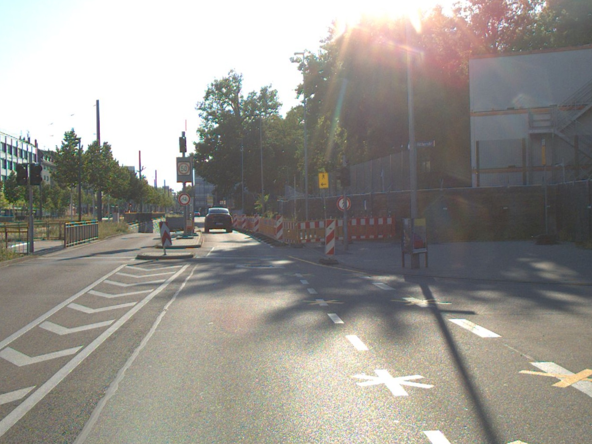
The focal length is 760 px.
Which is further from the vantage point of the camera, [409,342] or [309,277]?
[309,277]

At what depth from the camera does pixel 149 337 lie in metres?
9.24

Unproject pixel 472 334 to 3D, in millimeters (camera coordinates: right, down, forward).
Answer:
(2098, 1269, 9122)

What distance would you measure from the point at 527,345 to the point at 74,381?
4.89m

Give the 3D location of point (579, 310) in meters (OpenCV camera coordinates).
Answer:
(4.19, 1.25, 11.36)

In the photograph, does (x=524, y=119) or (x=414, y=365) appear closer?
(x=414, y=365)

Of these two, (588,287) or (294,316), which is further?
(588,287)

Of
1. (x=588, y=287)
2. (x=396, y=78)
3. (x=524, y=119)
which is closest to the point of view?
(x=588, y=287)

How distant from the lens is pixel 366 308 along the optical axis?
11.8 meters

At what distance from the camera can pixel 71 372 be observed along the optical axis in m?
7.23

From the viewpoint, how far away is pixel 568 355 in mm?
7966

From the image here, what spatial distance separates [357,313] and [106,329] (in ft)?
11.9

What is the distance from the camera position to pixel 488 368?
7.42 meters

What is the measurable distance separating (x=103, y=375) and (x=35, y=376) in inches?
24.9

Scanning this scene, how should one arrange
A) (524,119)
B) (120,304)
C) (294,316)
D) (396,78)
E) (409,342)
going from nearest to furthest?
(409,342) < (294,316) < (120,304) < (524,119) < (396,78)

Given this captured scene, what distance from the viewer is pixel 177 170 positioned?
3754cm

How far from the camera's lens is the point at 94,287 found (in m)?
15.3

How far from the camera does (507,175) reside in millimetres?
38871

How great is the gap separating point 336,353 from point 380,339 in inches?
36.3

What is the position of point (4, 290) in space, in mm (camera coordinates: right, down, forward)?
(-5694, 1275, 14754)

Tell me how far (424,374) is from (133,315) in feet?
18.2

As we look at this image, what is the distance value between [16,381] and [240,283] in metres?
9.65

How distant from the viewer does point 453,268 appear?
19622mm
